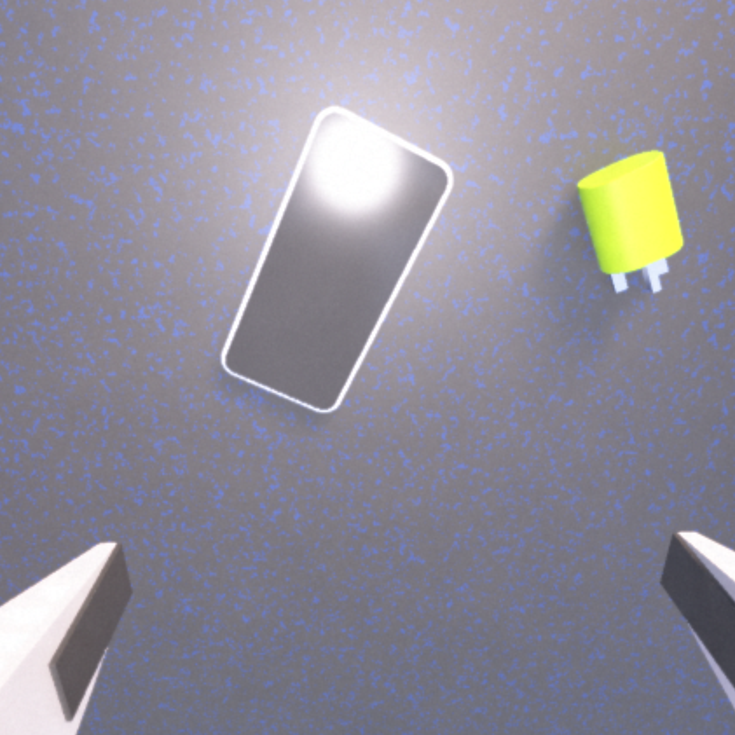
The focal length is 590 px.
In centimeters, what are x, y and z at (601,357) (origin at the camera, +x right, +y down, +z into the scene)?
(13.9, -0.6, 35.9)

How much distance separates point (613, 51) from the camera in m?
0.300

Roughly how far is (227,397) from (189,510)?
94mm

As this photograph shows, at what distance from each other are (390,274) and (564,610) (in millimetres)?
287

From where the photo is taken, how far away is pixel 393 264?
0.329 metres

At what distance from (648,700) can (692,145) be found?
1.377ft

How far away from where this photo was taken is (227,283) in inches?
13.42

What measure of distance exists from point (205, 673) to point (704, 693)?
0.404 m

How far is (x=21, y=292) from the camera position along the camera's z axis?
34.2 cm

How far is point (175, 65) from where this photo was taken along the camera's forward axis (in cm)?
30.0

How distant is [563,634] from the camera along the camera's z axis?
444 mm

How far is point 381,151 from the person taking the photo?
308 mm

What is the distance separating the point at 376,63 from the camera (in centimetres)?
30.1

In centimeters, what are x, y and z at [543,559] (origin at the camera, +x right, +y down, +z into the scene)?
(12.5, 13.7, 41.7)
